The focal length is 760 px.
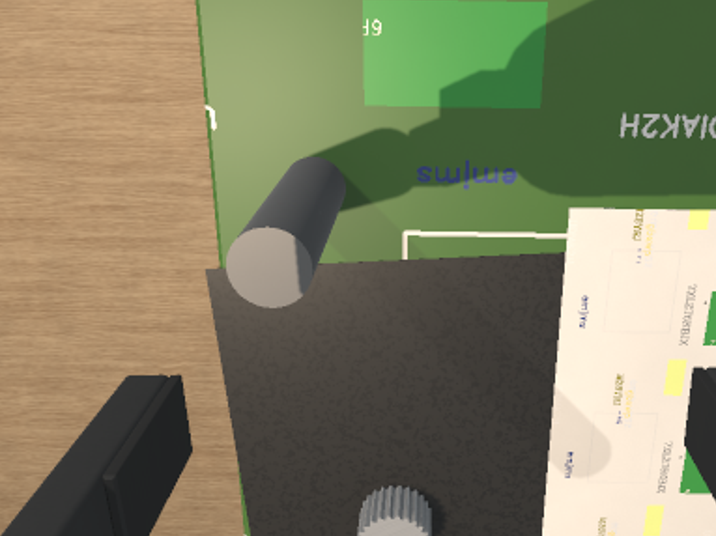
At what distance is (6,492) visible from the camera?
1172mm

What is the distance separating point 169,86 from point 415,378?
0.701 meters

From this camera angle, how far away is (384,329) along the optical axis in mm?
324

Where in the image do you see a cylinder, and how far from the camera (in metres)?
(286, 234), 0.217 metres

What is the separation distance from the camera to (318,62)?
0.287m

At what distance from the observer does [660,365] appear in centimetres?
31.8

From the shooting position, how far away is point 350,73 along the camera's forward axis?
28.7 cm

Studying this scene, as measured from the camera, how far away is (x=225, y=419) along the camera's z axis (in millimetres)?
1095

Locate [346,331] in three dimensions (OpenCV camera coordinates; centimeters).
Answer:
(-0.4, 2.7, 32.6)

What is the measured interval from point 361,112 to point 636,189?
0.370ft

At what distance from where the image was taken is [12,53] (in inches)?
36.81

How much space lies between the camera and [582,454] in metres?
0.338

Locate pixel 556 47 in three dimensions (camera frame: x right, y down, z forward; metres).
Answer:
(0.074, -0.082, 0.276)

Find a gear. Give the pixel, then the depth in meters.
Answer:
[395, 531], 0.335 meters
